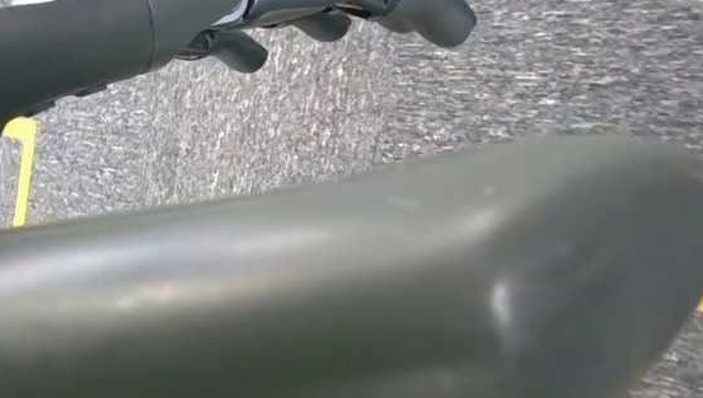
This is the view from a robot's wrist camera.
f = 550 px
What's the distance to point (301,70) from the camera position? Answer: 65.1 centimeters
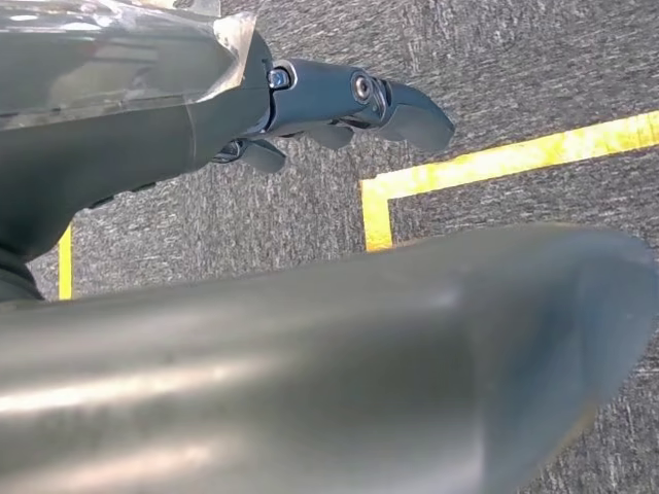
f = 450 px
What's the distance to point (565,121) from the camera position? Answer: 50.2 centimeters
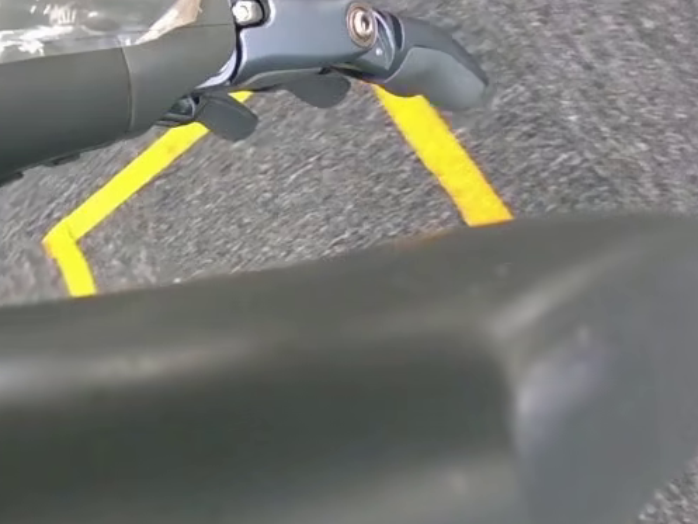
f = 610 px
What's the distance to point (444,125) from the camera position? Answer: 57.8 centimeters
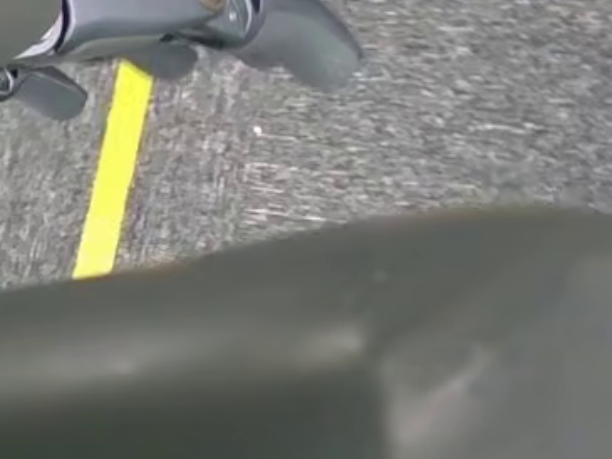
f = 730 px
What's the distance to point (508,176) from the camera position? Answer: 55.4 centimeters
